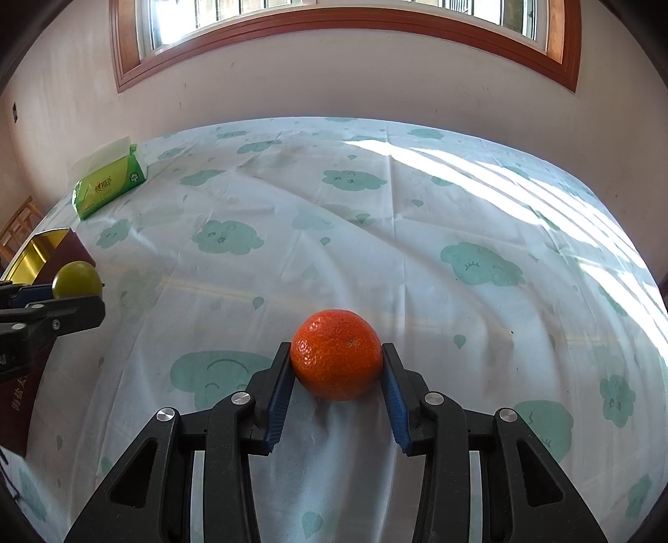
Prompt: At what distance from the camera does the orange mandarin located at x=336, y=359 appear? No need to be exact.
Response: About 0.10 meters

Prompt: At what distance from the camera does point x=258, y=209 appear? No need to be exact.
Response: About 0.21 meters

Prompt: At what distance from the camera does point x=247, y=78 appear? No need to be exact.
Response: About 0.53 meters

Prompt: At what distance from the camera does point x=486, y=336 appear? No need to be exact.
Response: About 0.13 meters

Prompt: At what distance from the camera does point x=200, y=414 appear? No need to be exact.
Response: About 0.07 meters

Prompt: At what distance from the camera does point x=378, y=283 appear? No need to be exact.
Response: About 0.16 meters

